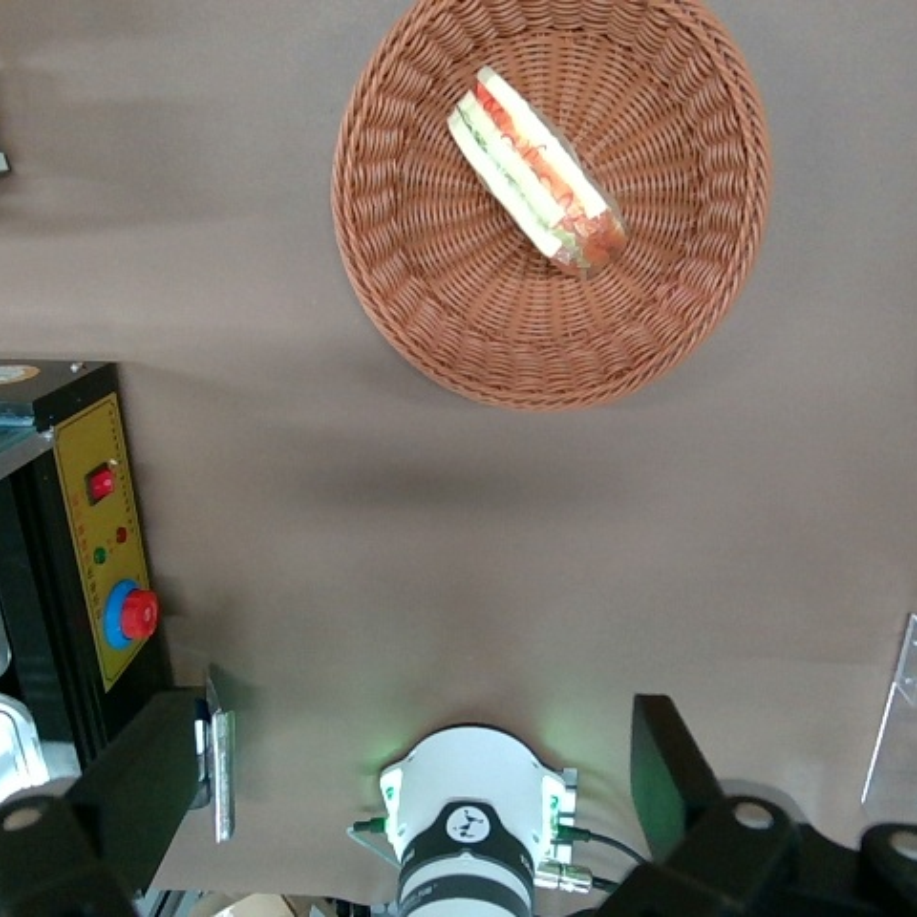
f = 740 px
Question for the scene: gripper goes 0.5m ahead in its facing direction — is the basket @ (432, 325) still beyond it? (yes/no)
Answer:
No
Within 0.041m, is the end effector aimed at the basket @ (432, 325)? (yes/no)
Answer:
No
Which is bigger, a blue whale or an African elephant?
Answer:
A blue whale is bigger than an African elephant.
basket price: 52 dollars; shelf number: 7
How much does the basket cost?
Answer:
The basket costs 52 dollars.
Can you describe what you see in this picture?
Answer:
A wrapped sandwich lies in a woven basket on a grey-brown surface, with a black machine with a yellow control panel to the left and parts of a robot at the bottom.
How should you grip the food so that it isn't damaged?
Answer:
Gently, without squeezing it.
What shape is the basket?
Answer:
The basket is round.
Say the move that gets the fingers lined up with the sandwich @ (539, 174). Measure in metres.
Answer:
right 0.053, then up 0.180
